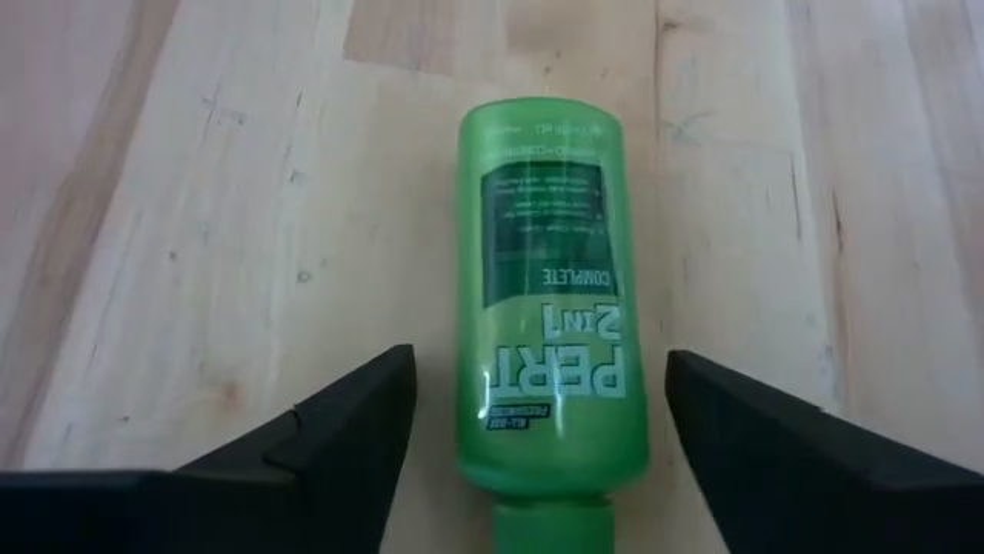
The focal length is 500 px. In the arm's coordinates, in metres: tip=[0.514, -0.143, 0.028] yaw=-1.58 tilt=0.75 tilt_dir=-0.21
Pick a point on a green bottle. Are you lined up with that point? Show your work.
Green bottle: at (552, 310)
Spot straight below the gripper: (542, 368)
Offset right in the image: about -0.004 m
Offset up in the image: about 0.006 m
Image right, in the arm's axes = (cos(yaw), sin(yaw)) = (cos(-1.58), sin(-1.58)) = (-0.009, -1.000)
Image up, in the arm's axes = (-sin(yaw), cos(yaw)) = (1.000, -0.009)
Move = offset right * image right + offset up * image up = -0.004 * (-0.009, -1.000) + 0.006 * (1.000, -0.009) = (0.006, 0.004) m
Target = tip + move = (0.514, -0.143) + (0.006, 0.004) = (0.520, -0.139) m
Length of the move = sqrt(0.006^2 + 0.004^2) = 0.007 m
Lined up (within 0.02 m)? 0.007 < 0.02, so yes
